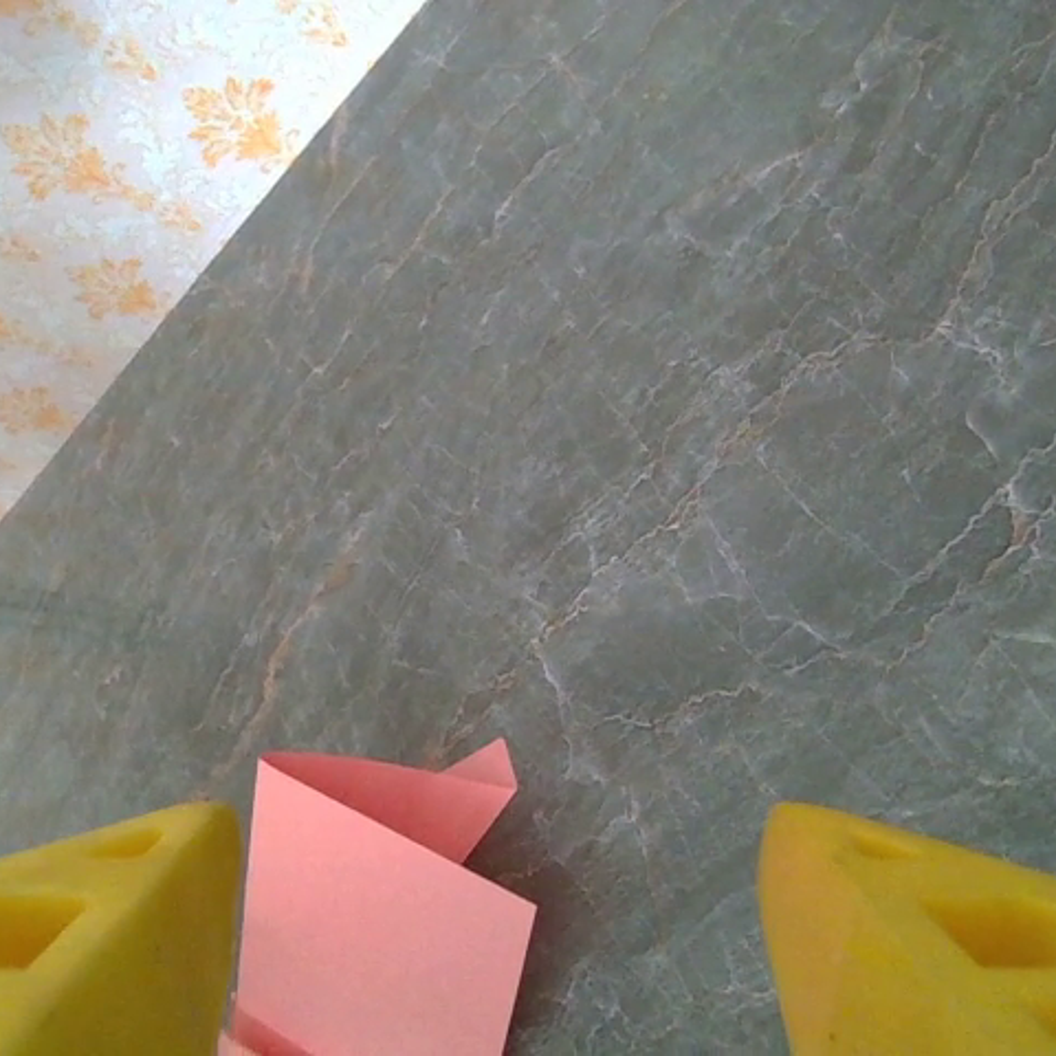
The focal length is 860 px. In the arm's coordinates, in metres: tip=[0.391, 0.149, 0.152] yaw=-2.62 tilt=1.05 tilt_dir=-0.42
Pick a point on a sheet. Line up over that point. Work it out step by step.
Sheet: at (370, 914)
Where the gripper would land: (951, 825)
Offset right in the picture: about -0.152 m
Offset up in the picture: about -0.026 m
Picture right, in the arm's axes = (cos(yaw), sin(yaw)) = (cos(-2.62), sin(-2.62)) = (-0.867, -0.498)
Picture up, in the arm's axes = (-sin(yaw), cos(yaw)) = (0.498, -0.867)
Move = offset right * picture right + offset up * picture up = -0.152 * (-0.867, -0.498) + (-0.026) * (0.498, -0.867) = (0.119, 0.098) m
New position = tip + move = (0.391, 0.149) + (0.119, 0.098) = (0.510, 0.247) m
Distance to move = sqrt(0.119^2 + 0.098^2) = 0.154 m
Already lined up (within 0.02 m)? 0.154 >= 0.02, so no
